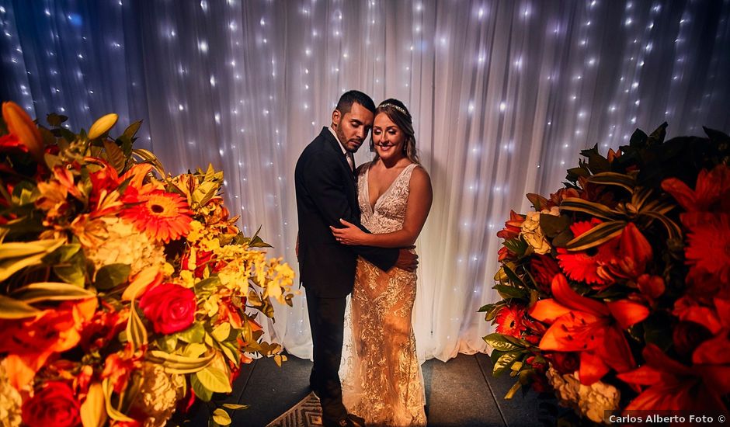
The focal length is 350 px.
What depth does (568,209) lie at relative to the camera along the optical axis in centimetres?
77

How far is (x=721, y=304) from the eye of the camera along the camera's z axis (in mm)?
516

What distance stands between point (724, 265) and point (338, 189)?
1.34 meters

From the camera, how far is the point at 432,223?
2393 mm

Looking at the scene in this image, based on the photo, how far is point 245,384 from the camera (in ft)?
7.36

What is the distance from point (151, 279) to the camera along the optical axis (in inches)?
22.5

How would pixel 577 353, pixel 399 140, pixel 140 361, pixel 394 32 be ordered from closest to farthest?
1. pixel 140 361
2. pixel 577 353
3. pixel 399 140
4. pixel 394 32

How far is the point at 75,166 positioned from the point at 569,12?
101 inches

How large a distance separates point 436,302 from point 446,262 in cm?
32

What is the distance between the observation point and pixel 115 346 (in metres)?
0.57

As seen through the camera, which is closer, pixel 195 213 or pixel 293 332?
pixel 195 213

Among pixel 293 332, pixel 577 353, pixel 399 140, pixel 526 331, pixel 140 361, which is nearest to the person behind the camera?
pixel 140 361

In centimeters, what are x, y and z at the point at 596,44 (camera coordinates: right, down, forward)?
(144, -105, 218)

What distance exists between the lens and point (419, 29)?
2.12 m

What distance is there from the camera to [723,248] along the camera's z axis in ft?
1.82

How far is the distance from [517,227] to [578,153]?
1.77 metres

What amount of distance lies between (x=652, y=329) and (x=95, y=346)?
913 mm

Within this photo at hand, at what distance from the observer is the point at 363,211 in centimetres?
184

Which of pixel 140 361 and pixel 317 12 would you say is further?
pixel 317 12

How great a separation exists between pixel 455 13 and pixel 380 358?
2.06m

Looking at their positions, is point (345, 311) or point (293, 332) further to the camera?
point (293, 332)

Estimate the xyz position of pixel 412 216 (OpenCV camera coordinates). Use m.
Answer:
(0.23, 0.01, 1.70)

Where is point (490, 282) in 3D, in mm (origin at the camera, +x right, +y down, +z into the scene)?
(942, 522, 2619)
